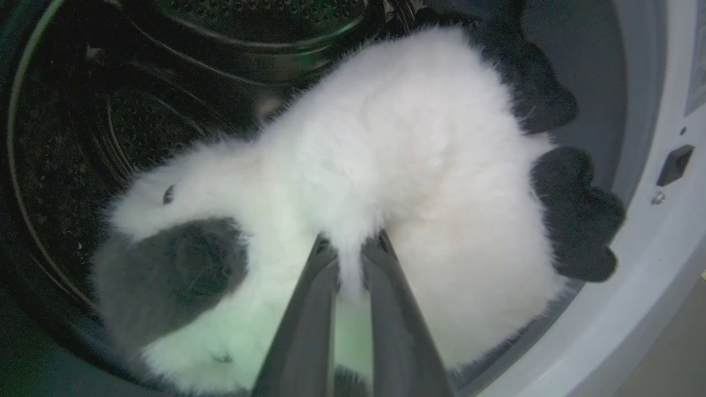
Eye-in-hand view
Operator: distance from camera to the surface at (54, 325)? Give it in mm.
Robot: roughly 139 mm
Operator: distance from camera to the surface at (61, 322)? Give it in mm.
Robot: roughly 143 mm
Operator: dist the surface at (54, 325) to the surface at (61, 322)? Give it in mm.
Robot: roughly 4 mm
